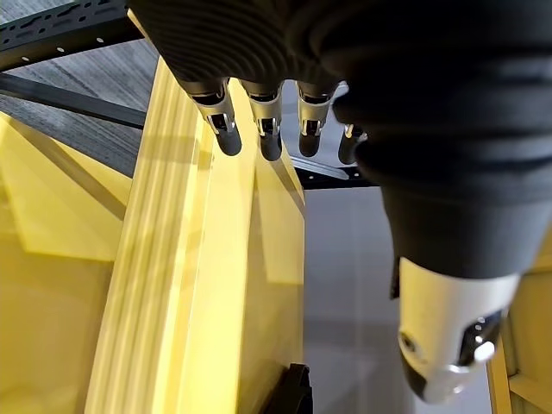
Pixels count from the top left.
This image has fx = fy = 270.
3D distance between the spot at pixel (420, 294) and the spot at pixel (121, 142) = 0.857 metres.
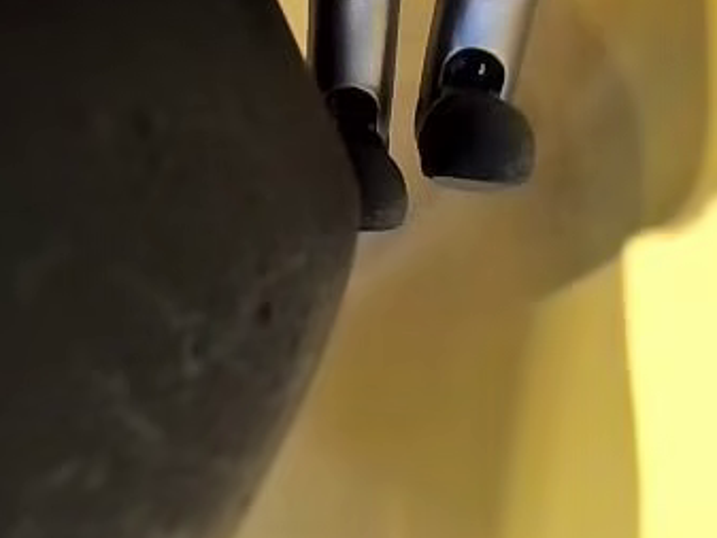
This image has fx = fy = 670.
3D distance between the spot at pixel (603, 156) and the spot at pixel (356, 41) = 0.081 metres.
